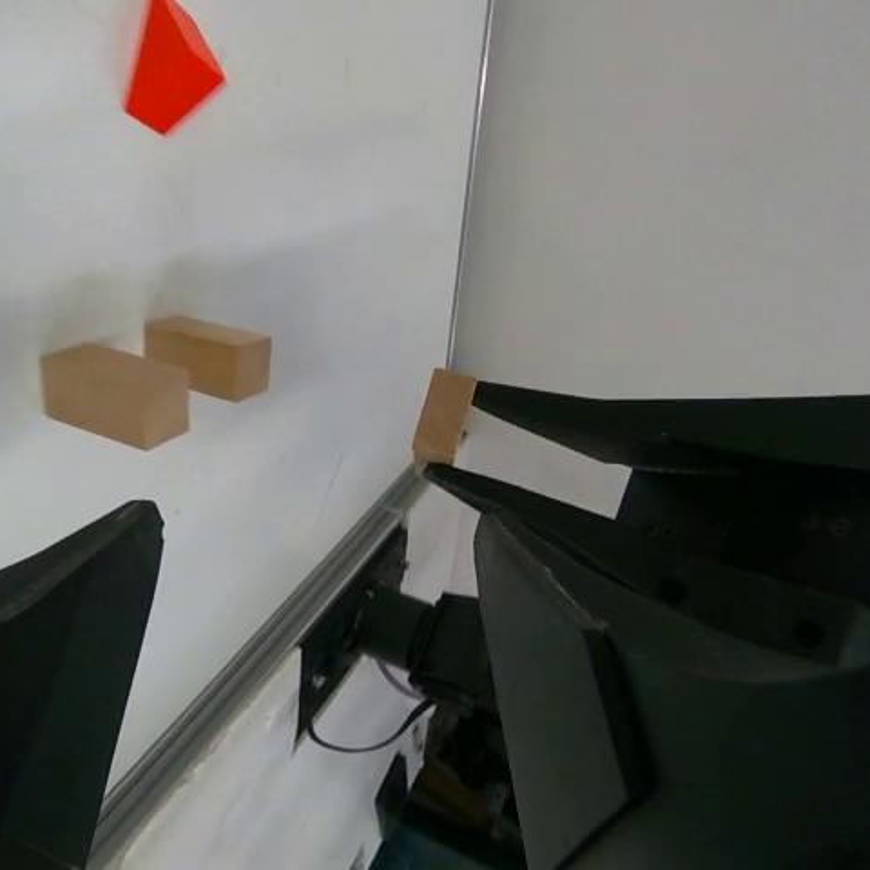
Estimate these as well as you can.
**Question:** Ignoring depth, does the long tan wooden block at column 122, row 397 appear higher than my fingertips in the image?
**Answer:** Yes.

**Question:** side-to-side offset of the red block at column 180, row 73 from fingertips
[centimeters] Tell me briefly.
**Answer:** Should be 5.5cm left.

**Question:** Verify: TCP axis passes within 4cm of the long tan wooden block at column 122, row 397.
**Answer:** no

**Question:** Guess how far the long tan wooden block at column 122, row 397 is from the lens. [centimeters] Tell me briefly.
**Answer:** The depth is 24.4cm.

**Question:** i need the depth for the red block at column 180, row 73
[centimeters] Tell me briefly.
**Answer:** The depth is 25.8cm.

